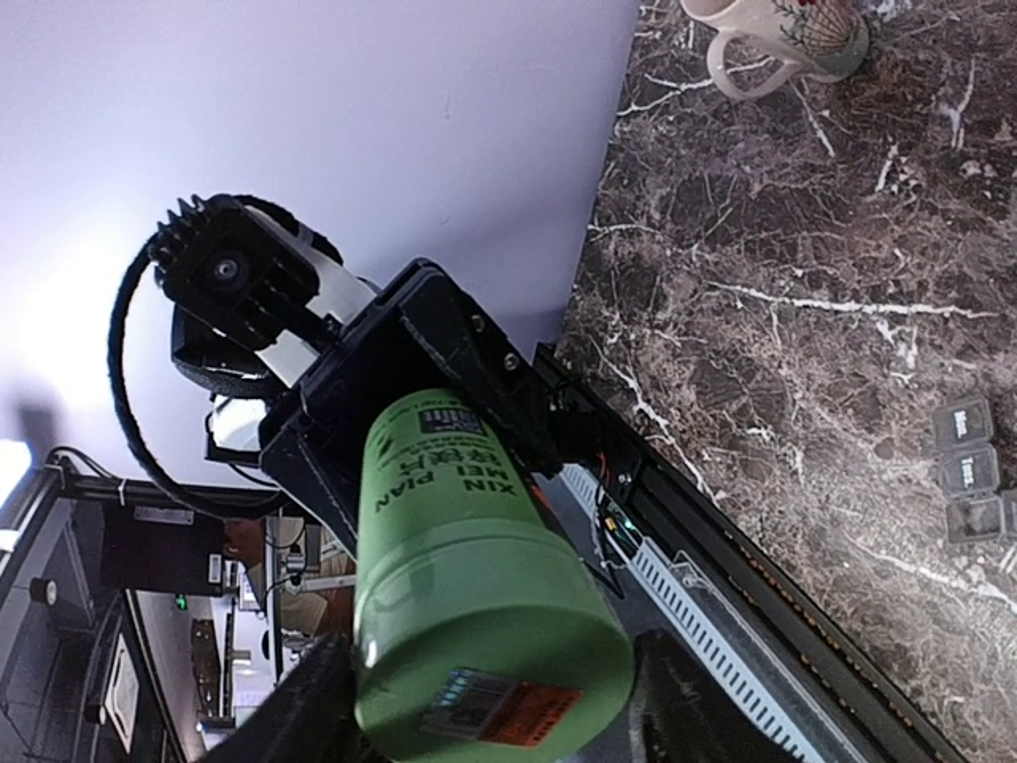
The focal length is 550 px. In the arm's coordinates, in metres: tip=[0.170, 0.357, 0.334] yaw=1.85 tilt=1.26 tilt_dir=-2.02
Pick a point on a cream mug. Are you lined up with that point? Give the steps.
Cream mug: at (817, 38)
Spot straight below the gripper: (1001, 520)
Offset right in the image: about -0.020 m
Offset up in the image: about 0.341 m
Image right, in the arm's axes = (cos(yaw), sin(yaw)) = (cos(1.85), sin(1.85)) = (-0.276, 0.961)
Image up, in the arm's axes = (-sin(yaw), cos(yaw)) = (-0.961, -0.276)
Move = offset right * image right + offset up * image up = -0.020 * (-0.276, 0.961) + 0.341 * (-0.961, -0.276) = (-0.322, -0.113) m
Target = tip + move = (0.170, 0.357) + (-0.322, -0.113) = (-0.152, 0.244) m
Distance to move = sqrt((-0.322)^2 + (-0.113)^2) = 0.341 m
Lined up (within 0.02 m)? 0.341 >= 0.02, so no
